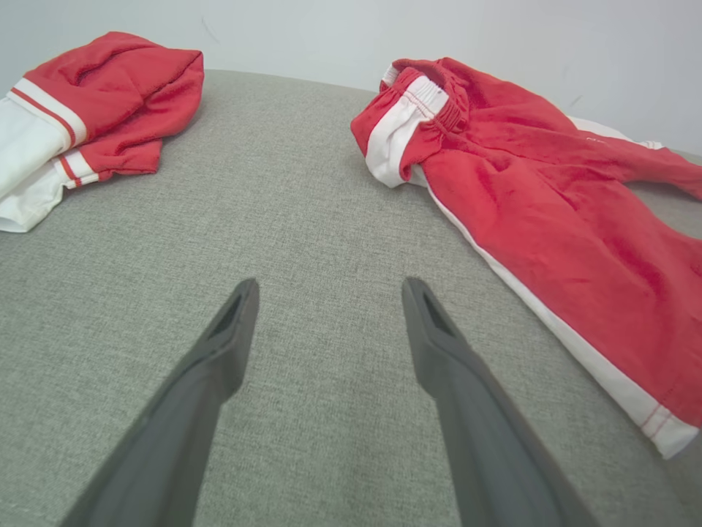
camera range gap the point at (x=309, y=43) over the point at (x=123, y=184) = 32.5 centimetres.
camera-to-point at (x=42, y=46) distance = 59.5 centimetres.
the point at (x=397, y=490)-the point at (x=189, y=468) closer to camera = The point at (x=189, y=468).
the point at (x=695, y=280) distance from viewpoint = 21.0 centimetres.
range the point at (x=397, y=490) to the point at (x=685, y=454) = 13.2 centimetres.
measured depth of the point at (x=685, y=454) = 15.6 centimetres.
